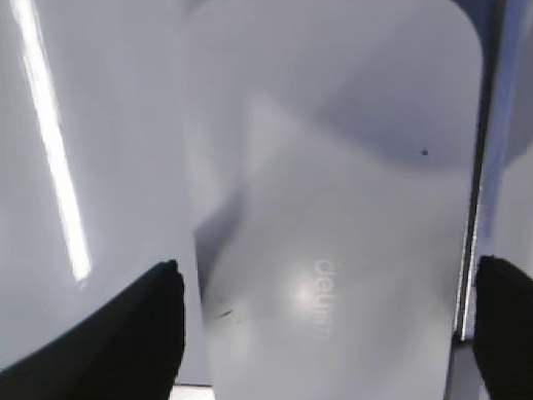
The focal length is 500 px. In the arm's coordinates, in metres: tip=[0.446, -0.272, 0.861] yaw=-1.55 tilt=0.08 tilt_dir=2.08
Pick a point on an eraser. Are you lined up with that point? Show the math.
Eraser: pixel (334, 215)
Where the gripper would land: (327, 287)
Error right in the image ~ 0.001 m
Error up in the image ~ 0.020 m
Image right, in the arm's axes = (cos(yaw), sin(yaw)) = (cos(-1.55), sin(-1.55)) = (0.021, -1.000)
Image up, in the arm's axes = (-sin(yaw), cos(yaw)) = (1.000, 0.021)
Move = error right * image right + error up * image up = 0.001 * (0.021, -1.000) + 0.020 * (1.000, 0.021) = (0.020, -0.001) m
New position = tip + move = (0.446, -0.272) + (0.020, -0.001) = (0.466, -0.273) m
Distance to move = sqrt(0.020**2 + (-0.001)**2) = 0.02002 m
Lined up (within 0.02 m)? 0.02002 >= 0.02, so no
